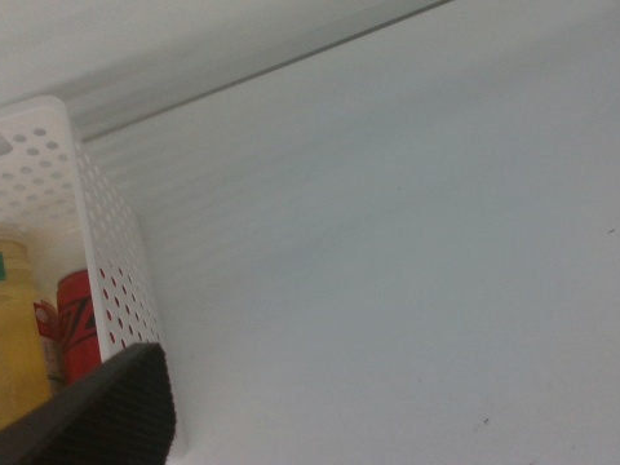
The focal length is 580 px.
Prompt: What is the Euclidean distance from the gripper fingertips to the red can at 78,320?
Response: Around 37.0 cm, I'd say.

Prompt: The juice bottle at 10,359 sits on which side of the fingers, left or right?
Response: Left for the juice bottle at 10,359.

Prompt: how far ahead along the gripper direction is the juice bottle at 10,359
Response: Roughly 25.2 cm ahead of the tips.

